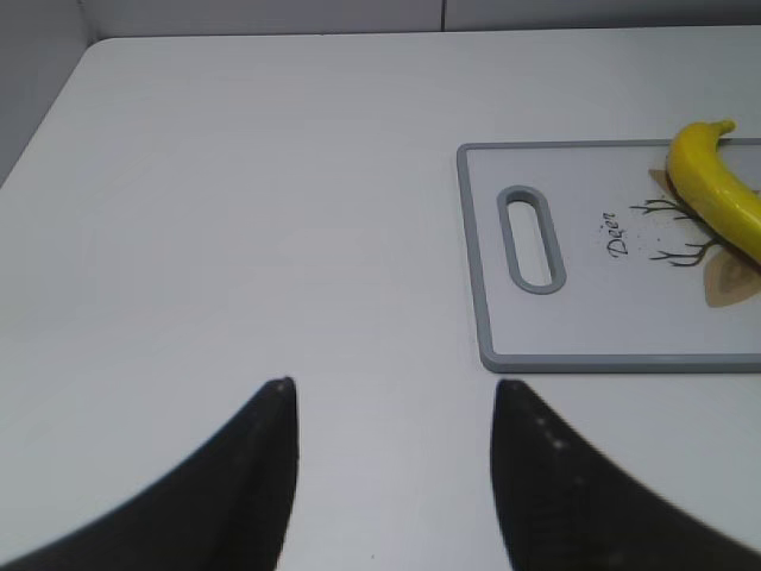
Is the banana inside 200 mm of the manipulator's finger tips? -> No
Is the cutting board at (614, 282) inside 200 mm of the manipulator's finger tips? -> No
